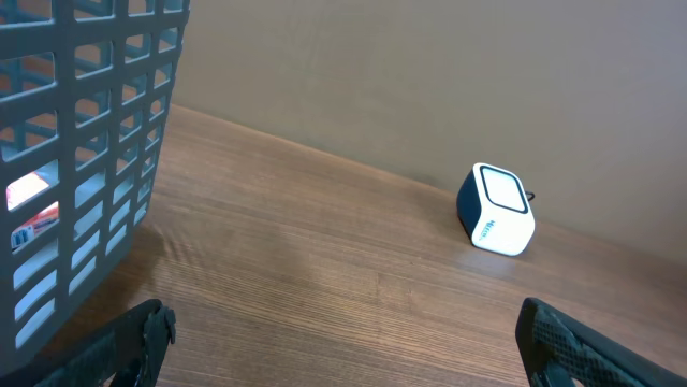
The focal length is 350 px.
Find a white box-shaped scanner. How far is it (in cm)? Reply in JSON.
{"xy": [495, 211], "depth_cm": 49.5}
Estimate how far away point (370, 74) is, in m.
0.579
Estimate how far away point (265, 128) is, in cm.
63.6
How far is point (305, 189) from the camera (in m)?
0.499
